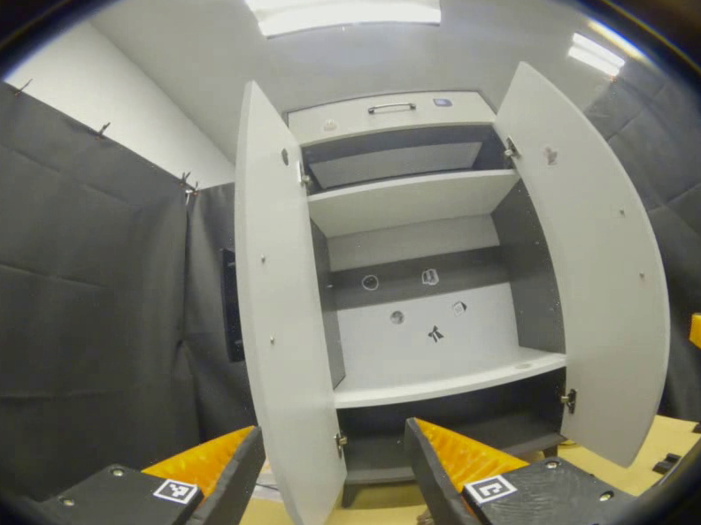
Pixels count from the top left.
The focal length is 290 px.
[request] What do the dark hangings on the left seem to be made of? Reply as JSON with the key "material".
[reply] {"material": "fabric"}
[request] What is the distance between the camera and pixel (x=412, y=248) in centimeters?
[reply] Roughly 80.0 centimetres from the viewpoint.
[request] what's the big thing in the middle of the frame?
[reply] an open cabinet
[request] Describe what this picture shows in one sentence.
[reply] A wide-angle view past two orange-and-black gripper fingers of a pale cabinet with both doors open and mostly empty shelves, with dark curtains around it.
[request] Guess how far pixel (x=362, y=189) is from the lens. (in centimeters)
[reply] Approximately 62.1 centimetres.
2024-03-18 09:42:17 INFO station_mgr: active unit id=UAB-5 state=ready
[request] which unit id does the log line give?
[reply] UAB-5
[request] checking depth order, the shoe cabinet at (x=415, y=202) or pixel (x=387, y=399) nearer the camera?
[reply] Should be pixel (x=387, y=399).
